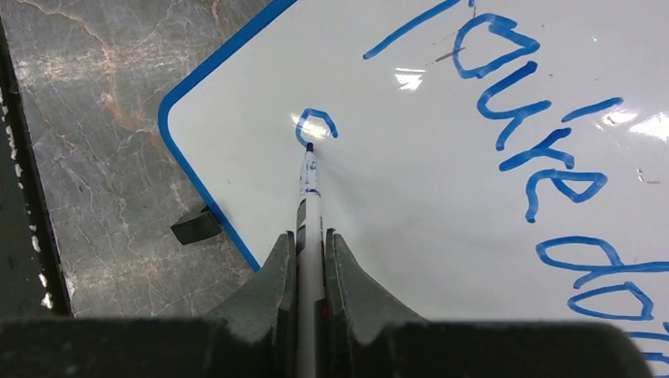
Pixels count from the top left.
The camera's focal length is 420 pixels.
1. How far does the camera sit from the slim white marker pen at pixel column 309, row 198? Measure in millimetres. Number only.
160
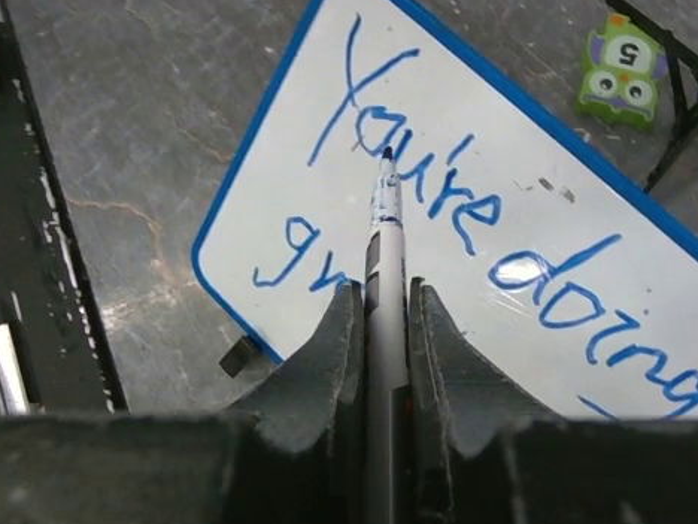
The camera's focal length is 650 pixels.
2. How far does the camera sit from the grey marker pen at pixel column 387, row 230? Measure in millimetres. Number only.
161
